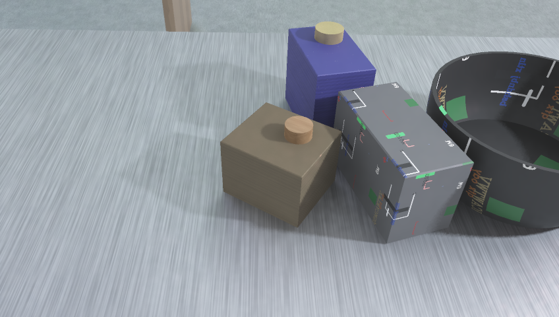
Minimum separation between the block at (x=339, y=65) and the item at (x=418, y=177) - 0.008 meters
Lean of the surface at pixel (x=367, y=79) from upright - 0°
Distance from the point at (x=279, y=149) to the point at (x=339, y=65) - 0.084 meters
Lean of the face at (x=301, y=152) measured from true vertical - 90°
